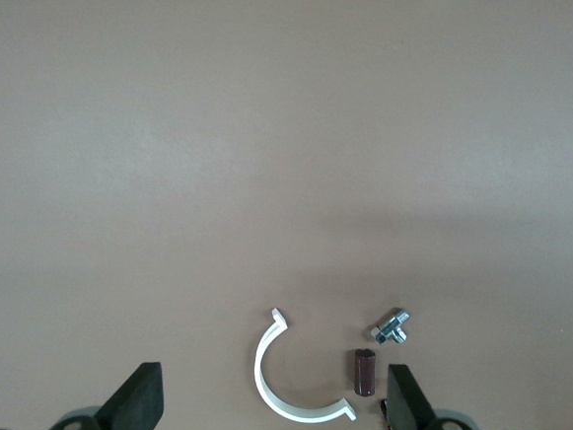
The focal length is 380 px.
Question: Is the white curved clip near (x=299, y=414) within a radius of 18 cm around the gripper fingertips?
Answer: No

